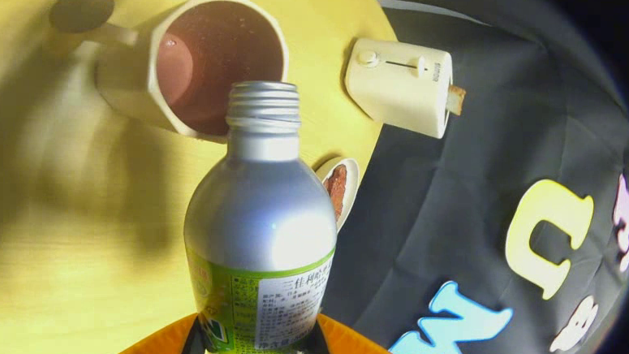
[INFO] the cup near (209, 65) range from camera: 20 centimeters
[INFO] depth reading for the bottle near (260, 235): 8 centimeters
[INFO] distant one of the spot at pixel (44, 141), the spot at pixel (346, 23): the spot at pixel (346, 23)
[INFO] nearer item, the spot at pixel (42, 304) vs the spot at pixel (367, 302): the spot at pixel (42, 304)
[INFO] farther from viewpoint the spot at pixel (360, 101) vs the spot at pixel (126, 98): the spot at pixel (360, 101)
[INFO] point-to-point distance the spot at pixel (42, 304)–the cup near (209, 65): 32 centimeters
[INFO] the spot at pixel (157, 223) depth (from camera): 24 centimeters
